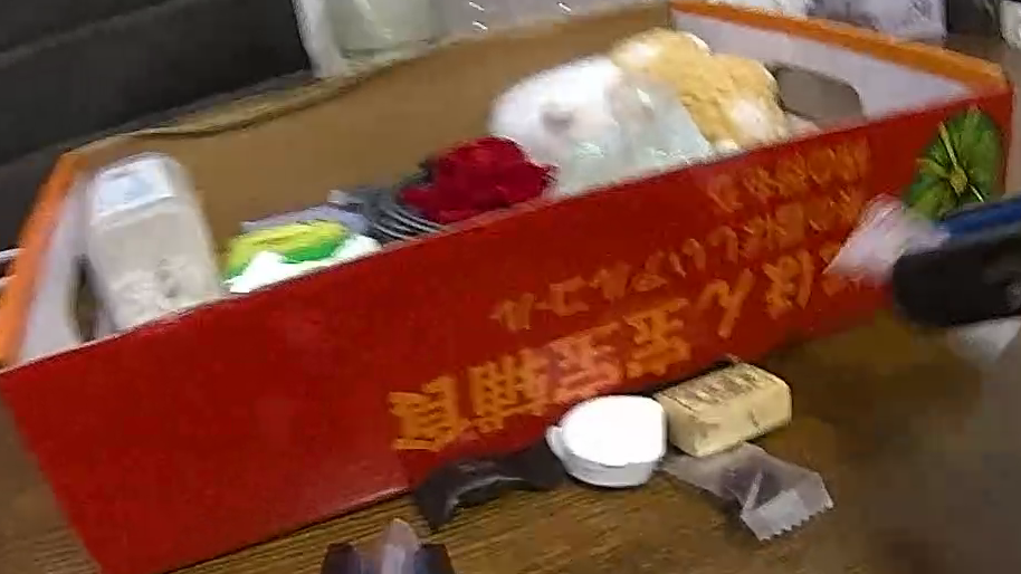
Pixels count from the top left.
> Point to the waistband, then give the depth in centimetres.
Not found.
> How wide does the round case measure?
3 cm.
